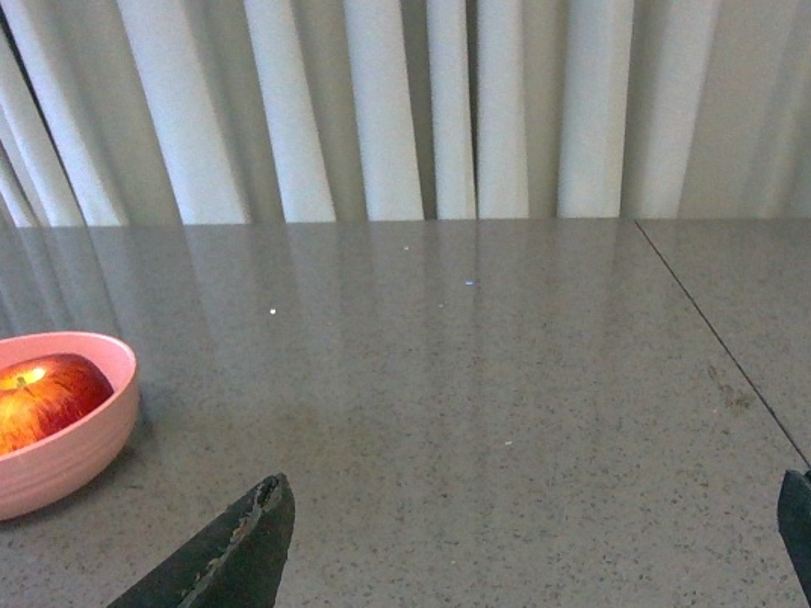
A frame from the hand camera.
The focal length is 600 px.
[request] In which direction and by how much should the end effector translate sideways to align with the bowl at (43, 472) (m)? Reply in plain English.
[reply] The lateral offset of the bowl at (43, 472) from the gripper fingertips is 0.207 m to the left.
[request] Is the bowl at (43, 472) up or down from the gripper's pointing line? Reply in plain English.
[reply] To aim directly at the bowl at (43, 472), the end effector must shift, in its own frame, down.
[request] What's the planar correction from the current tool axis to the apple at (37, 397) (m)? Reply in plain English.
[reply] In gripper coordinates, pointing the fingers straight at the apple at (37, 397) calls for a shift of 0.227 m to the left and 0.101 m down.
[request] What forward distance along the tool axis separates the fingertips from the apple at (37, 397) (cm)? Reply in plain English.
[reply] Counting only the direction the gripper points, the apple at (37, 397) is ahead of the jaw tips by 17.3 cm.
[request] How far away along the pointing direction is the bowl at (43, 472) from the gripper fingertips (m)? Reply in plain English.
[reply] The along-axis distance from the fingertips to the bowl at (43, 472) works out to 0.136 m.
